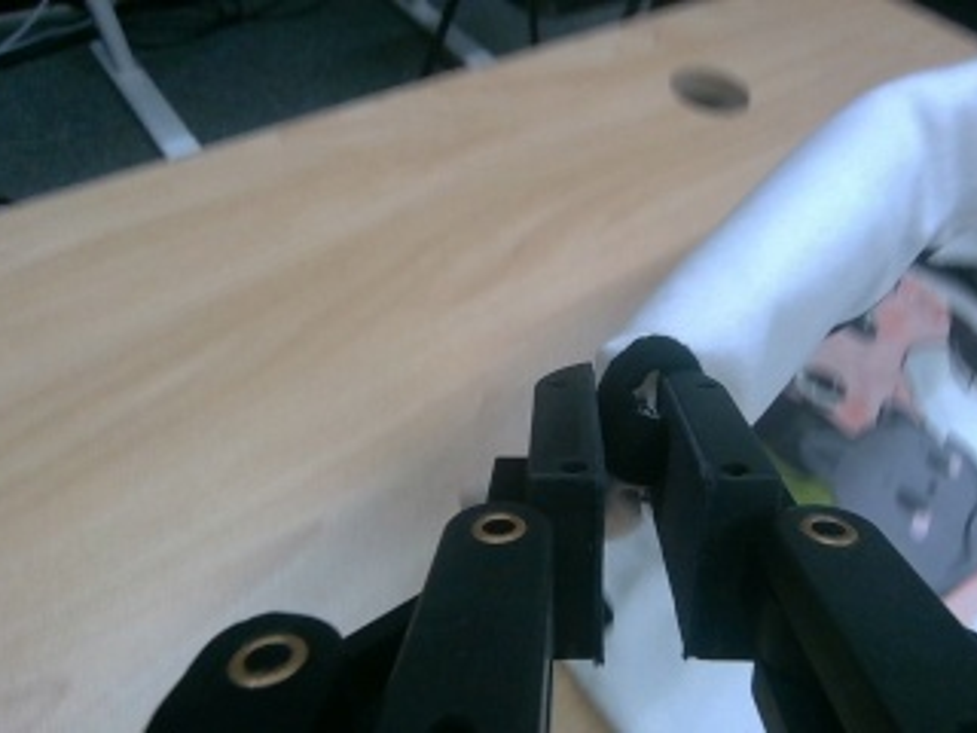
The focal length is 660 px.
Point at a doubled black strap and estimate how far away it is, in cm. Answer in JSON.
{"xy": [654, 355], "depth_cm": 10.8}
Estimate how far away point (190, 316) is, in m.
0.248
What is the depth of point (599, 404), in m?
0.104
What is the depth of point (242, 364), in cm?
23.8
